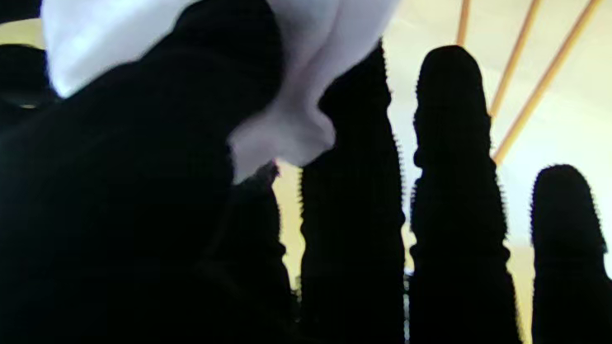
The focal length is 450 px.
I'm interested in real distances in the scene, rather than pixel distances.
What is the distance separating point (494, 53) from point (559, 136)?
127mm

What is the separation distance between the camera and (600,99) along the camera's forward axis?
18.60 inches

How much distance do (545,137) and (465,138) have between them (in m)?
0.460

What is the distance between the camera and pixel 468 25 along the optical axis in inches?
21.32

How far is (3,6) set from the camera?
6.32 inches

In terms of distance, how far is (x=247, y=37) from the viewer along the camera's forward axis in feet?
0.291

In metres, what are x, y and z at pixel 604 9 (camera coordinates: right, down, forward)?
(0.331, -0.180, 0.460)

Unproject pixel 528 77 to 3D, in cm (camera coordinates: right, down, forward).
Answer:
(26.7, -11.4, 51.2)

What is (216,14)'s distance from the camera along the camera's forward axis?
90mm

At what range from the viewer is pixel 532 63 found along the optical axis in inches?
20.01

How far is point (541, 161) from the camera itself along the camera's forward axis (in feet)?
1.684

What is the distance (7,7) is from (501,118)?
1.669 feet

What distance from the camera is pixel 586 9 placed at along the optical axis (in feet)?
1.540

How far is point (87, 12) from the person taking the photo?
0.390 ft

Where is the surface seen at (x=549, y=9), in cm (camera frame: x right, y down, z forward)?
(28.4, -18.9, 49.1)
